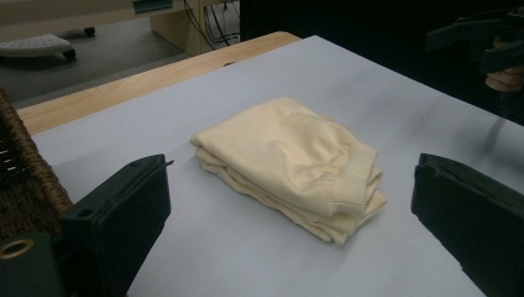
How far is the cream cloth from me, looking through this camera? The distance between the lens and the cream cloth is 11.7 in.
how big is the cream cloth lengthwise At full length, the cream cloth measures close to 7.8 in.
